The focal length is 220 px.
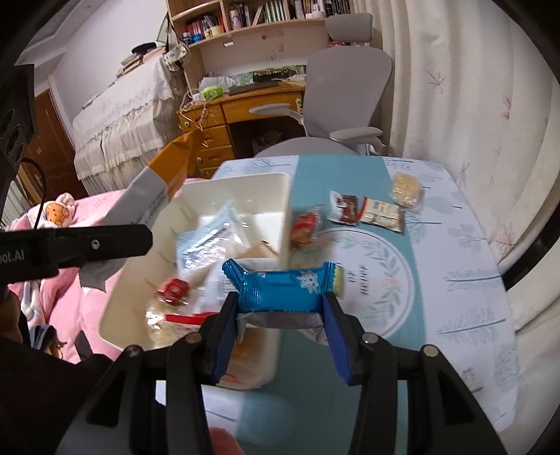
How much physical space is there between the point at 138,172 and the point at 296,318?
182.8cm

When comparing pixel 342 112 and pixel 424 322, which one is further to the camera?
pixel 342 112

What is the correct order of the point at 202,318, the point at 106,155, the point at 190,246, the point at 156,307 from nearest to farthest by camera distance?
1. the point at 202,318
2. the point at 156,307
3. the point at 190,246
4. the point at 106,155

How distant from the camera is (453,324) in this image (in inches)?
8.66

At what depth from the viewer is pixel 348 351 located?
0.071 m

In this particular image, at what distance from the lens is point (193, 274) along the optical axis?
0.318 meters

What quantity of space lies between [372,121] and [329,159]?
404 mm

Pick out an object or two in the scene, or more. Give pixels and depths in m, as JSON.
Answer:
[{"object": "white-and-red packet", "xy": [381, 213], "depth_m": 0.358}, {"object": "shiny blue foil-wrapped bar", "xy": [283, 288], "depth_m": 0.117}, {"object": "cream plastic bin", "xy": [244, 190], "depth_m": 0.382}, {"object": "brown-and-white sachet", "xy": [343, 207], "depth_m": 0.379}, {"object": "desk", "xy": [465, 252], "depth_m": 0.289}, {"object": "red twist-wrapped sweet", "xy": [306, 228], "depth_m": 0.324}]

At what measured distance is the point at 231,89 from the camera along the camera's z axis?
1.190 metres

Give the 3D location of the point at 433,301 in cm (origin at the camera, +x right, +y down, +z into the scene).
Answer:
(22.7, 9.0, 25.1)

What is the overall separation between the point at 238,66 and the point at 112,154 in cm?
125.2

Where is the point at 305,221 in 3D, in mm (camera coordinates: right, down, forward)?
(37, -31, 334)

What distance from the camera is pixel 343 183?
17.79 inches

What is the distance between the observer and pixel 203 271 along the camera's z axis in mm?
319

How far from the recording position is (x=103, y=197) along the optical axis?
0.930 metres

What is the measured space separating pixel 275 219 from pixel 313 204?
0.272 feet

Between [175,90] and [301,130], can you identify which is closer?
[175,90]

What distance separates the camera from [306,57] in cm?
115.3
